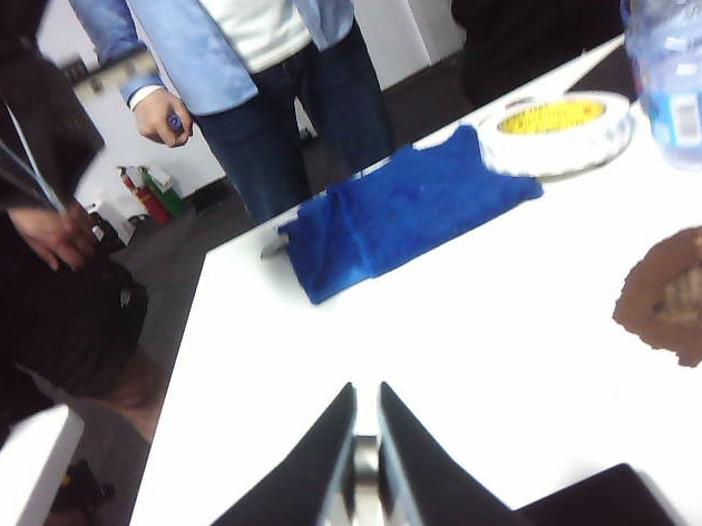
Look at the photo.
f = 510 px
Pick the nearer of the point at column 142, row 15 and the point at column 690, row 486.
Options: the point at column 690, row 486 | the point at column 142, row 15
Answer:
the point at column 690, row 486
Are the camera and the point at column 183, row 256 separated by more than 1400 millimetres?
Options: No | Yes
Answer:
Yes
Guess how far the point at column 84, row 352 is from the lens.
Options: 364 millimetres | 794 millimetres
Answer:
794 millimetres
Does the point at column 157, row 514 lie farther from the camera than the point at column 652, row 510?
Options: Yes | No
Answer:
Yes
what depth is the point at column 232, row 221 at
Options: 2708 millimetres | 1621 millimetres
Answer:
2708 millimetres
